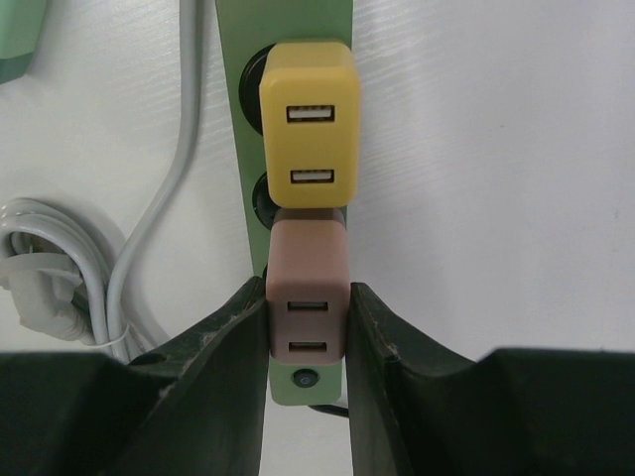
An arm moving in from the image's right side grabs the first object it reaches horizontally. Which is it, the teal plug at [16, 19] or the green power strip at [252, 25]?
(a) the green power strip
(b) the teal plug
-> a
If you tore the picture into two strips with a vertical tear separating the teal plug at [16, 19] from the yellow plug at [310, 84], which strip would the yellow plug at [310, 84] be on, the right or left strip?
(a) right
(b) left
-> a
